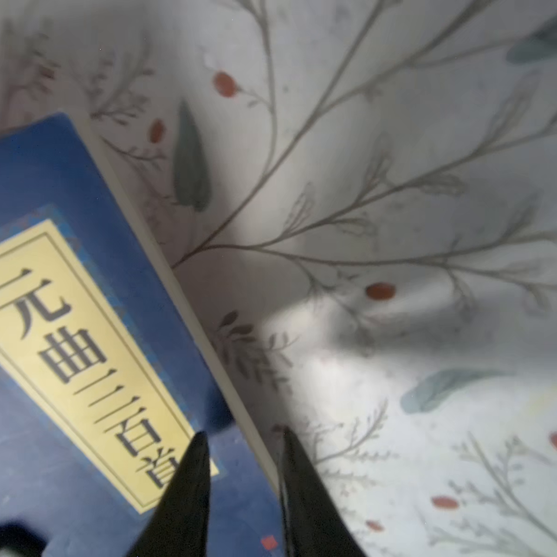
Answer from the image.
Prompt: Does the robot need to move its hand up or down, as its camera sees things, to point at the blue book at (22, 379)?
Response: up

Prompt: Does the robot need to move its hand up or down, as its camera sees things, to point at the yellow label at (25, 298)?
Response: up

Prompt: Relative to where the hand is now, is the yellow label at (25, 298) left or right?
Response: left

Prompt: How much lateral travel brings the tool tip in line with the blue book at (22, 379) (inches)?
Response: left 2.3

